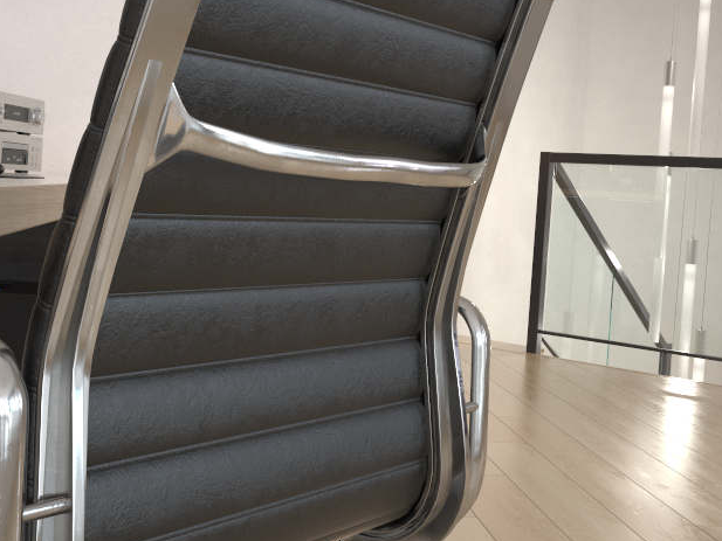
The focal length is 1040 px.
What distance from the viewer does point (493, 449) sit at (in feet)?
10.5

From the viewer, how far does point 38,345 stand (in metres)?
0.65

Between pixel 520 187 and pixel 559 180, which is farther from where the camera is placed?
pixel 520 187

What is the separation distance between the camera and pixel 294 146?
69cm

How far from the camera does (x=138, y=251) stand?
2.28 ft

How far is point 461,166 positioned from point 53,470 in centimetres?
41

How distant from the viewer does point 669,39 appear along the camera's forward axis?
7.71m

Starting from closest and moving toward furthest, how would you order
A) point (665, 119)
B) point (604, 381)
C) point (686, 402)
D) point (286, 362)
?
point (286, 362)
point (686, 402)
point (604, 381)
point (665, 119)

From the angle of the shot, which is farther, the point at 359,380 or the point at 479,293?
the point at 479,293

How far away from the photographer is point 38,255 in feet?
6.99

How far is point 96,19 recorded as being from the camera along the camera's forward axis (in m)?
2.71

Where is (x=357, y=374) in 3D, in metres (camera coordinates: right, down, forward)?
(0.00, 0.09, 0.93)

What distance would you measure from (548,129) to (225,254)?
6.68 metres

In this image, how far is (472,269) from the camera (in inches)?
259

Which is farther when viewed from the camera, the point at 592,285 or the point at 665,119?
the point at 665,119

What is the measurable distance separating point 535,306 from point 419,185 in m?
4.48

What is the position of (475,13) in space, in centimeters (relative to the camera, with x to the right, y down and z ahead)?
(10, -22, 88)

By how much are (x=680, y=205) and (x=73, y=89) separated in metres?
3.05

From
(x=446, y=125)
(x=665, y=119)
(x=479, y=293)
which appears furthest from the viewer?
(x=479, y=293)

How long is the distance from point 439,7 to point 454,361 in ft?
1.14

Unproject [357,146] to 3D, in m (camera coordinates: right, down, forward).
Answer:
(0.00, -0.10, 0.84)

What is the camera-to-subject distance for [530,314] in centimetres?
524

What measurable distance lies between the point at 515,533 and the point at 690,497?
0.67 m
